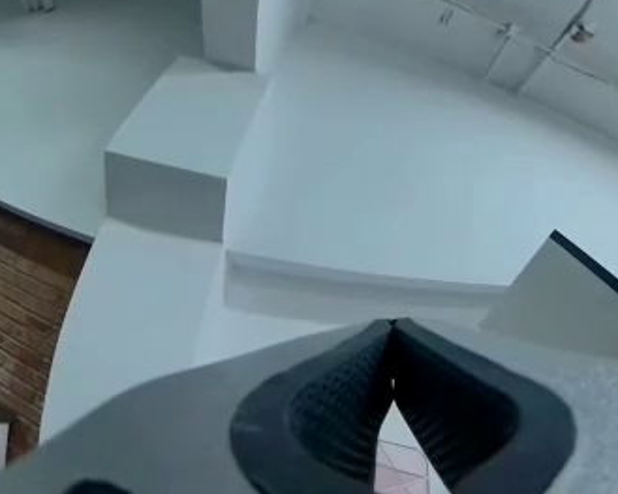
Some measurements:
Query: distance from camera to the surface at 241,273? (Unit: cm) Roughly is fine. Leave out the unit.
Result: 107
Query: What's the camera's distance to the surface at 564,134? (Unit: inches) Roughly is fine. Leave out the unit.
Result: 59
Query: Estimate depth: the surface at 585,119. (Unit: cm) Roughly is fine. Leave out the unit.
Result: 160
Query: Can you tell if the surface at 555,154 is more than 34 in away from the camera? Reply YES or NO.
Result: YES
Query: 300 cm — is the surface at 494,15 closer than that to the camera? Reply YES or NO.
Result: YES
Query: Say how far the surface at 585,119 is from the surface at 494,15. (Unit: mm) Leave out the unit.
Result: 1402
